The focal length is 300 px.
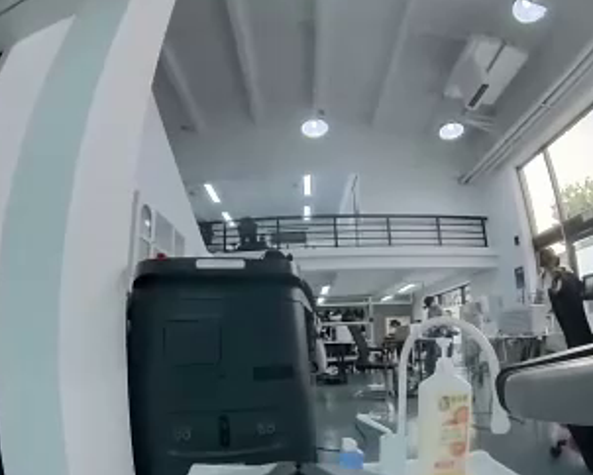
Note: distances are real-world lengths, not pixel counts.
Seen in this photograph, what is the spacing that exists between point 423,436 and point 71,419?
0.69 m

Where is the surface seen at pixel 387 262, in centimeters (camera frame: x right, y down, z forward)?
(186.5, 45.5, 598.1)

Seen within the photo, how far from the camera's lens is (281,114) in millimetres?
6142

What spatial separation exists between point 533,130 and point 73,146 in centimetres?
643.3

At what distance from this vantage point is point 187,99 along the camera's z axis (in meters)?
5.27

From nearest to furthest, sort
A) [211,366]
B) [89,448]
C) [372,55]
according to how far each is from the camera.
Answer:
[89,448] < [211,366] < [372,55]

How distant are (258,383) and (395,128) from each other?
6.45 meters

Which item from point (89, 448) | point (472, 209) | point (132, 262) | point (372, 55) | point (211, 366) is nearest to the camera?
point (89, 448)

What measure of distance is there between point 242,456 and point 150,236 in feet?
6.23

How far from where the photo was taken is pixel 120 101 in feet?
2.42

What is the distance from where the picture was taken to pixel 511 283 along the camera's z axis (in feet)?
17.79

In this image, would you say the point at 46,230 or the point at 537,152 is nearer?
the point at 46,230

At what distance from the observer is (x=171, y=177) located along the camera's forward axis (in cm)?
304.6

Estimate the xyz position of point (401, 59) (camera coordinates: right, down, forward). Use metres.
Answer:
(1.695, -3.006, 4.730)

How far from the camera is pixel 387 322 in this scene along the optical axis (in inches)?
224.46

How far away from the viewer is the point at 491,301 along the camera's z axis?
537.3cm

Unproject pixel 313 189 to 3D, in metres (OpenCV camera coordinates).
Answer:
(0.348, -1.018, 6.411)

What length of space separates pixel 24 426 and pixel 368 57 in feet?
19.09

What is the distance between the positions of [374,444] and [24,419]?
241.0 cm

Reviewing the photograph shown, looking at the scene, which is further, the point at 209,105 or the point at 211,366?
the point at 209,105

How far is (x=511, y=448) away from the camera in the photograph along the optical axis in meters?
1.45

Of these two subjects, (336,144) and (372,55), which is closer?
(372,55)

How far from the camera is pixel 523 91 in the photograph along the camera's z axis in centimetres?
434.0
